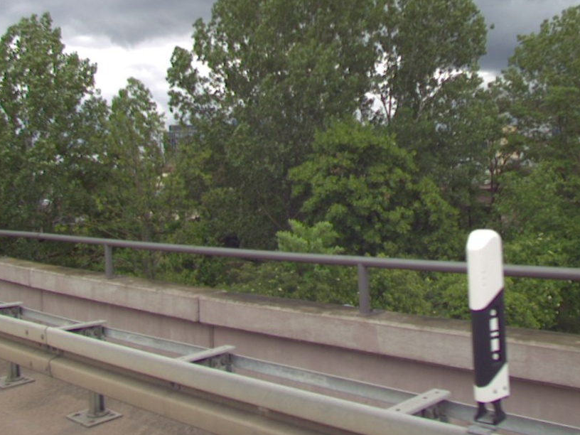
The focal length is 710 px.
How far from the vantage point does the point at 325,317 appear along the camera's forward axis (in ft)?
92.5

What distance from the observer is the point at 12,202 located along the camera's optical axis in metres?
37.1

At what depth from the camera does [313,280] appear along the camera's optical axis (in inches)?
1112

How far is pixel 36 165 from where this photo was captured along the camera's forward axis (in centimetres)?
3680

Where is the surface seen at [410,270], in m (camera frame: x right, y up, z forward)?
(5.08, -2.16, 29.88)

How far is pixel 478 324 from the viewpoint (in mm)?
30998

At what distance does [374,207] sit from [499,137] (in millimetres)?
19328

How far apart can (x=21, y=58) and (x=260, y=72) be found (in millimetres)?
13837

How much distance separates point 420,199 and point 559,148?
24.6 m

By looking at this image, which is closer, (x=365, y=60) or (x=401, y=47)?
(x=365, y=60)

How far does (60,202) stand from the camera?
37974 millimetres

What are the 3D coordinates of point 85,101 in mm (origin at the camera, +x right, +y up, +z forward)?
(-12452, 6858, 43315)

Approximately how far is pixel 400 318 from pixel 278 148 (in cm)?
1416

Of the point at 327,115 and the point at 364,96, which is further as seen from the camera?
the point at 364,96

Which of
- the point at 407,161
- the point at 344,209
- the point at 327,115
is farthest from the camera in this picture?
the point at 327,115

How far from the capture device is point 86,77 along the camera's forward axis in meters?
43.0

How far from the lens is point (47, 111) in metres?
39.3

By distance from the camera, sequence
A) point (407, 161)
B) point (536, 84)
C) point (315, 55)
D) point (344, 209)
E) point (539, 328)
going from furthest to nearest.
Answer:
1. point (536, 84)
2. point (315, 55)
3. point (407, 161)
4. point (344, 209)
5. point (539, 328)

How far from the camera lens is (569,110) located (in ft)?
178

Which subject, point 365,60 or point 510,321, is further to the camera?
point 365,60

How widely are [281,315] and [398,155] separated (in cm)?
1207

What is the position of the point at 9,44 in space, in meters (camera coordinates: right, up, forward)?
(-16.11, 9.69, 40.73)

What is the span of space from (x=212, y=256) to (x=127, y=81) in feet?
45.9
